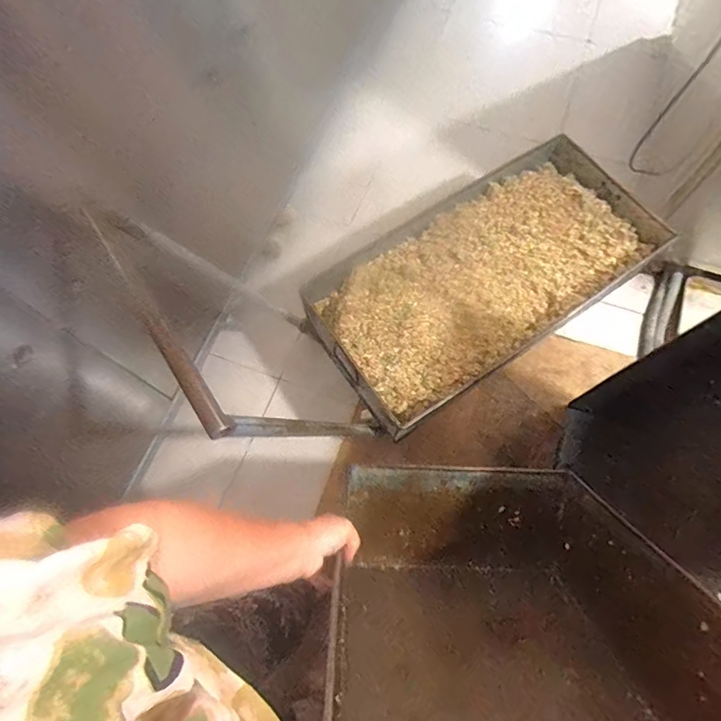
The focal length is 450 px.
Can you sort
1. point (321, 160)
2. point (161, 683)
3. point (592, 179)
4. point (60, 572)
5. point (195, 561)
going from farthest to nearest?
point (321, 160), point (592, 179), point (195, 561), point (161, 683), point (60, 572)

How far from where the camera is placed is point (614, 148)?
179.2cm

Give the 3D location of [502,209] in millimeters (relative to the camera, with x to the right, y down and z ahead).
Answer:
(420, -448, 1345)

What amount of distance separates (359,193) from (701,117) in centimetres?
108.1

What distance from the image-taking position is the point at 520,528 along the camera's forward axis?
0.87 metres

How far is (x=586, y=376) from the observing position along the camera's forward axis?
1.45m

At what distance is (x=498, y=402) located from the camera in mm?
1399

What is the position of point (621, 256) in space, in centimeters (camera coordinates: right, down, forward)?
(72.7, -28.9, 126.5)

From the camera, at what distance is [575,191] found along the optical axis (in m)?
1.33

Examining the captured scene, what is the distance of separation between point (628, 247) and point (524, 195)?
0.33 meters

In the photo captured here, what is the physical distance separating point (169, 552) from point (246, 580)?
9.2cm

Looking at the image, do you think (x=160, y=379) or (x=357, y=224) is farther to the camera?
(x=357, y=224)

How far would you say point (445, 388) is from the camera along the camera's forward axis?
1103 mm

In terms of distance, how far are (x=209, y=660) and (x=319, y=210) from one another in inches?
61.07

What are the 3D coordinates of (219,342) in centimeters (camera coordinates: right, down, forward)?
(-43.1, -5.6, 138.7)

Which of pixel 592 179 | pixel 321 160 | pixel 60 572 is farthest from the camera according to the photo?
pixel 321 160

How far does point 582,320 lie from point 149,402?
4.678 feet

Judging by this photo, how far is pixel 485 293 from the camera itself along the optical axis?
4.097ft

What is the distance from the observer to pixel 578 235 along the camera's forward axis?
128.7 cm

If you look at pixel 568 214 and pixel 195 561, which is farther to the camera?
pixel 568 214

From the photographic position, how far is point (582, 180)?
4.355 ft

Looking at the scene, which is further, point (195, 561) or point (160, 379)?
point (160, 379)

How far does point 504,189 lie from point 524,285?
313 millimetres
